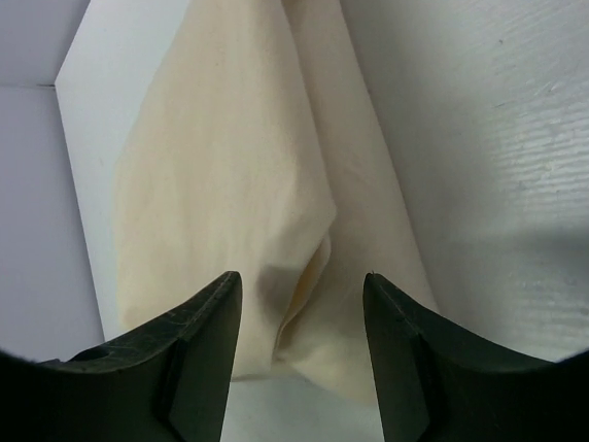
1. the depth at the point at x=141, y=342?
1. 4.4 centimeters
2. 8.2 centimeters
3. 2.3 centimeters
2.
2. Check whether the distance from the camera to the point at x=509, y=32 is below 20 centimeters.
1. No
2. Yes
2.
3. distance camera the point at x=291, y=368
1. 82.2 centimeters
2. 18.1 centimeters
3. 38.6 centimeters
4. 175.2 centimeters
2.
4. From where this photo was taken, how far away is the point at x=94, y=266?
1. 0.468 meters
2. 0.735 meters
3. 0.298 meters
2.
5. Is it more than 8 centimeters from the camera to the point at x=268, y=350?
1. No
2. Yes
2.
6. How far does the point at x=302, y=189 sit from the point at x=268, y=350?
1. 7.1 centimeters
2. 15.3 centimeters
1.
